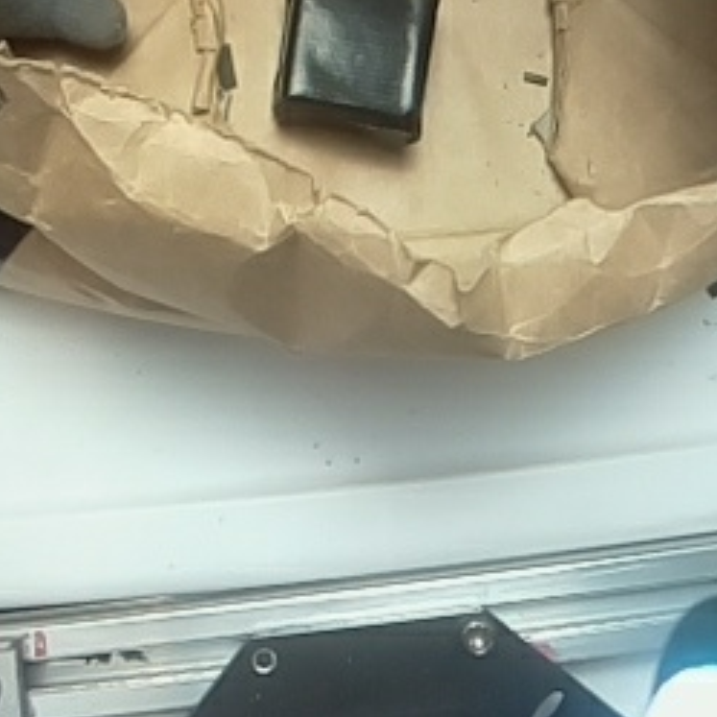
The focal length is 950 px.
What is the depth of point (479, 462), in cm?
28.4
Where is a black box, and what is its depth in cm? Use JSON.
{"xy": [355, 44], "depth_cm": 27.0}
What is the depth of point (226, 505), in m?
0.286
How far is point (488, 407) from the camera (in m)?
0.285
